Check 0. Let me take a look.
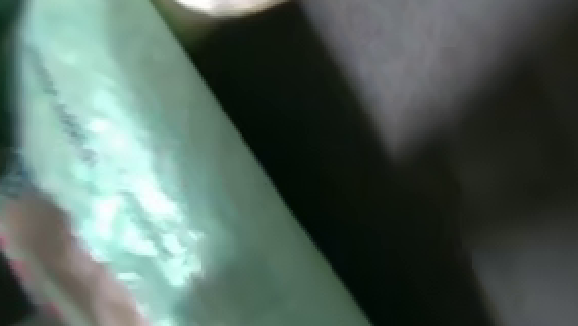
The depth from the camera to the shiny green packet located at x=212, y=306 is 103 mm.
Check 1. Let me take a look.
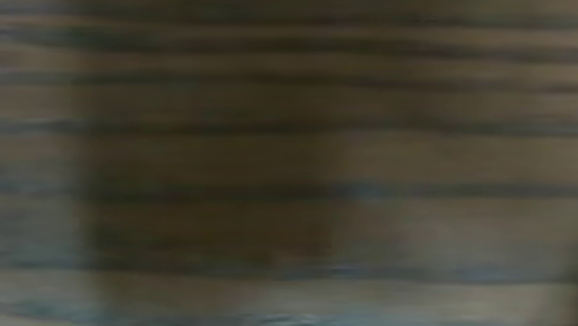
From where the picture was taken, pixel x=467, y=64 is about 122 mm away.
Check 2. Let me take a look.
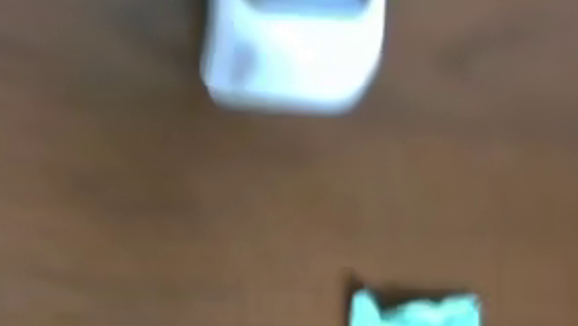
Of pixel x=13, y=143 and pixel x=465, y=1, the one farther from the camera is pixel x=465, y=1.
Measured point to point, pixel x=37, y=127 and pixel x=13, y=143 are 14 mm apart.
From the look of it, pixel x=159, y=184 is 349 mm from the camera.
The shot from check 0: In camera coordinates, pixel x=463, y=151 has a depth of 102 mm.
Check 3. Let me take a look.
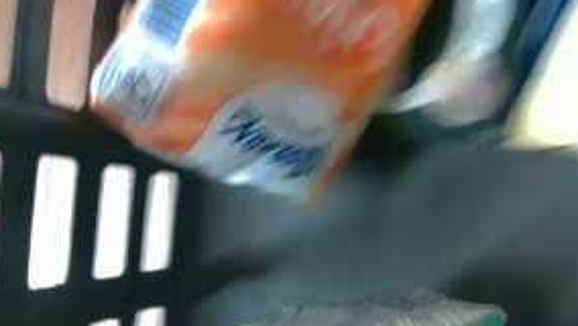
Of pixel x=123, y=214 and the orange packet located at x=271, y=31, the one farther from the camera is pixel x=123, y=214.
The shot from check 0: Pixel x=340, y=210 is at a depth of 120 mm.
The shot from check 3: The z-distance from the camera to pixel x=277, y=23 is 135 mm.
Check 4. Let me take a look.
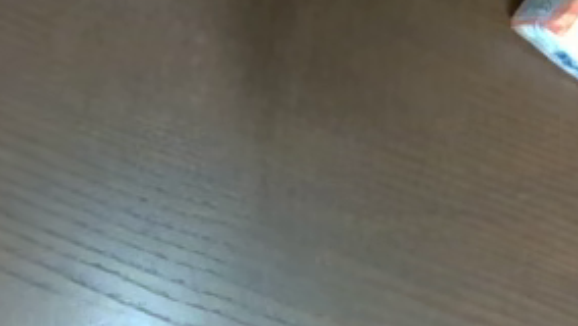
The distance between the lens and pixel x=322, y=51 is 275 mm.
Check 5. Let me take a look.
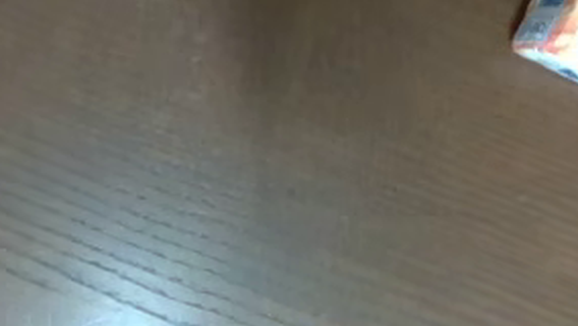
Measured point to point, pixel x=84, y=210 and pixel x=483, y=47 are 178 mm apart.
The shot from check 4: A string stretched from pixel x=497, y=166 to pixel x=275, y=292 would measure 110 mm.
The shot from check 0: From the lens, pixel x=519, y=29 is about 91 mm away.
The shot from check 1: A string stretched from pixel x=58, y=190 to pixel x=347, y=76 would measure 54 mm.
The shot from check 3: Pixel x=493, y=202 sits 185 mm from the camera.
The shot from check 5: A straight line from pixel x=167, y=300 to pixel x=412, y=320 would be 105 mm long.
